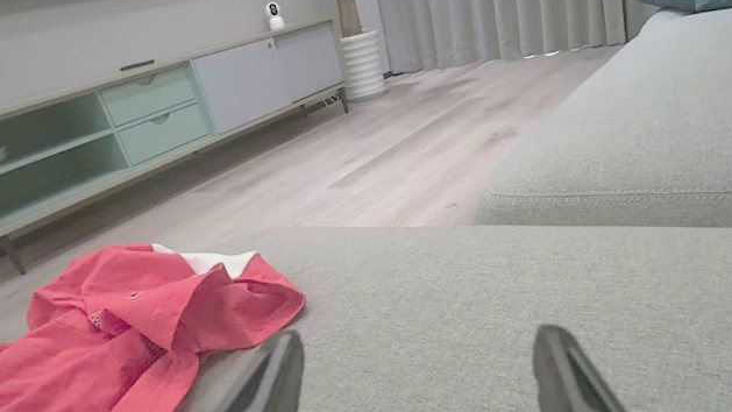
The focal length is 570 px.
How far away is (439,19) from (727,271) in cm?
396.9

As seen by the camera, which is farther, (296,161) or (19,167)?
(296,161)

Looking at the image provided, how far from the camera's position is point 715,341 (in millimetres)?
243

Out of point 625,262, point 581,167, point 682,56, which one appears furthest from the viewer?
point 682,56

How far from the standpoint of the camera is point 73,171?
88.12 inches

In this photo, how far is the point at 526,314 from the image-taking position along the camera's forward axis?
0.306m

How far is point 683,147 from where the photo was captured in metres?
0.572

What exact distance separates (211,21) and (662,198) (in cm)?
287.3

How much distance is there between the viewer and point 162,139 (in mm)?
2438

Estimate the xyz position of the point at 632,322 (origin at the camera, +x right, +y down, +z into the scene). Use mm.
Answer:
(134, 58, 273)

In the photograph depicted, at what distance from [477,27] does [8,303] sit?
10.456 ft

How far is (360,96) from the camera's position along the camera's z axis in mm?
3621

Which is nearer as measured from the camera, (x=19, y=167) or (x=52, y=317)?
(x=52, y=317)

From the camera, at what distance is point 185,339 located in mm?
335

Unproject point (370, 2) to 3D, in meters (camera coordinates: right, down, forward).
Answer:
(0.040, -1.339, 4.108)

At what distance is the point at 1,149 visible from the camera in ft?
6.656

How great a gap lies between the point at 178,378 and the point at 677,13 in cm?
163.4

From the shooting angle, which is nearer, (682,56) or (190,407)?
(190,407)

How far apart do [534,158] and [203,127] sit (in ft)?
7.011

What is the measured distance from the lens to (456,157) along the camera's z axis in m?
2.035

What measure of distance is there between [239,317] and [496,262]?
175 millimetres

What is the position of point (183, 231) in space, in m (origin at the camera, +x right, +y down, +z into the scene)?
(-0.616, 0.090, 2.002)

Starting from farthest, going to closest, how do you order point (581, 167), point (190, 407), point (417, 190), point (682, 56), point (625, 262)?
1. point (417, 190)
2. point (682, 56)
3. point (581, 167)
4. point (625, 262)
5. point (190, 407)
